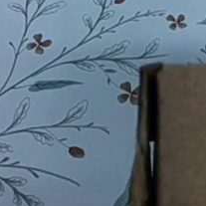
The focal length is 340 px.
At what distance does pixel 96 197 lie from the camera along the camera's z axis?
6.31 inches

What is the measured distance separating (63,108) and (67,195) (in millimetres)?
45

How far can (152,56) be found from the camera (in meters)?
0.188

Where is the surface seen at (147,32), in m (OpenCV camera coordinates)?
(0.026, -0.041, 0.195)

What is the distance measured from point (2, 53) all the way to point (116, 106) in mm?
76

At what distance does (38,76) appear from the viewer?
0.618 feet

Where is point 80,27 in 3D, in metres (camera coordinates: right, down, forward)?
(-0.014, -0.045, 0.199)

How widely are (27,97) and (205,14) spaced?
11.7 centimetres

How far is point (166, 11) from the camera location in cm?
19.9

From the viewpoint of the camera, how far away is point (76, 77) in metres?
0.186

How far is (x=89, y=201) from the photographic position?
0.160m

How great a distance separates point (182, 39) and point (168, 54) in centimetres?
1.3

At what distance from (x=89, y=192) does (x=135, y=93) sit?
0.057m

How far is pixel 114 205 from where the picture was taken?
0.158m

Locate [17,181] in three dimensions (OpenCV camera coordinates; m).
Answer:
(-0.043, 0.040, 0.166)

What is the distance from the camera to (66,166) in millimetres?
167

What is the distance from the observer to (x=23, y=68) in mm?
191
